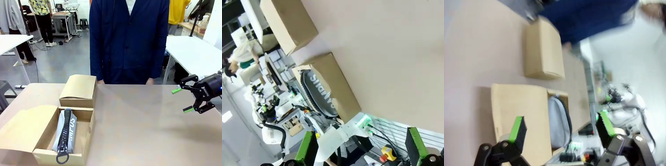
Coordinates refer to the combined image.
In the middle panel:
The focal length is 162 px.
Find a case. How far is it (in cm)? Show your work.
Location: (320, 96)
Edge pixels: (303, 69), (332, 119)
Apparent size = √((332 - 303)² + (119 - 69)²) = 58 px
Actual size ≈ 21.4 cm
Depth = focal length · actual size / apparent size = 162 · 21.4 / 58 = 59.8 cm
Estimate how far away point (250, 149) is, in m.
3.81
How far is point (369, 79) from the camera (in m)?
0.43
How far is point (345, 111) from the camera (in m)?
0.55
